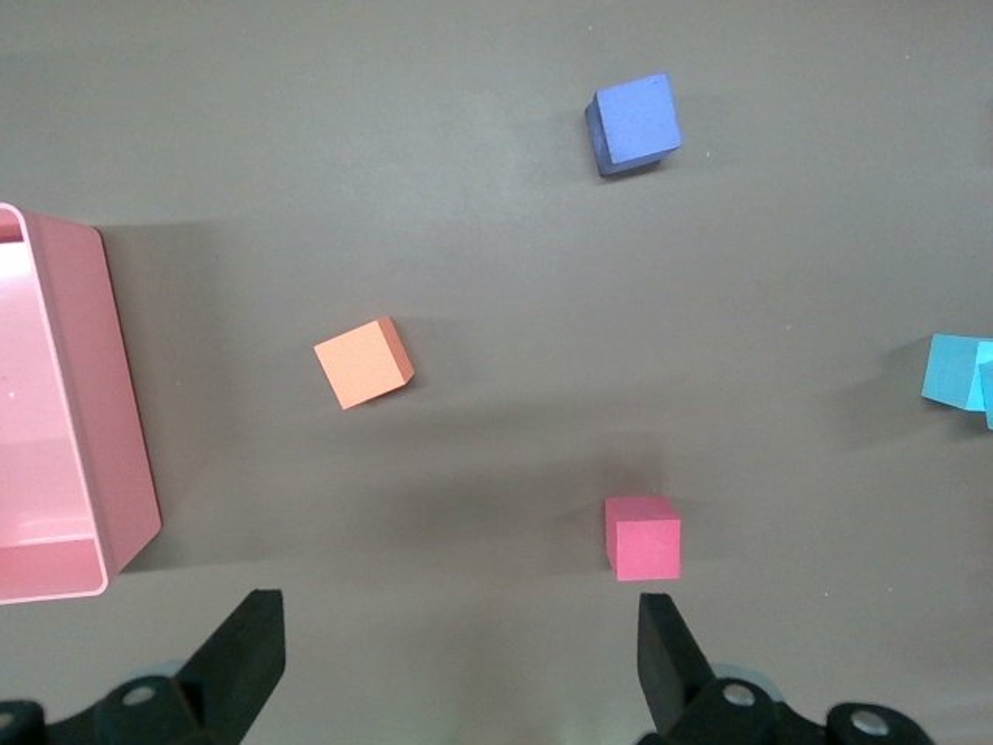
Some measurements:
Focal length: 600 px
How far are you from the grainy sky-blue foam cube at pixel (632,123)? Measure from the fingertips. Measure in m.
0.429

For the next grasp on the orange cube at pixel (366,363), shift left or shift right?
left

After going 0.2 m forward, am I still short of the orange cube at pixel (366,363)? True or false?
True.

